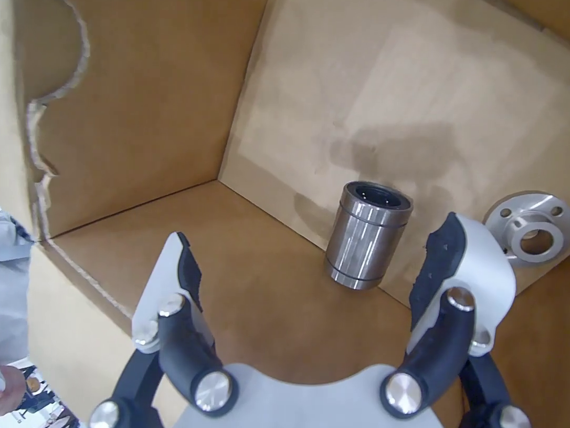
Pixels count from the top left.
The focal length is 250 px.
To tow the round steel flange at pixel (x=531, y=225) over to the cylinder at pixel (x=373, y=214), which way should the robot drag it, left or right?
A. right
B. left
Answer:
B. left
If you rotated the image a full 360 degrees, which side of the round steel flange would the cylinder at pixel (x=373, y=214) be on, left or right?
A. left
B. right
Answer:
A. left
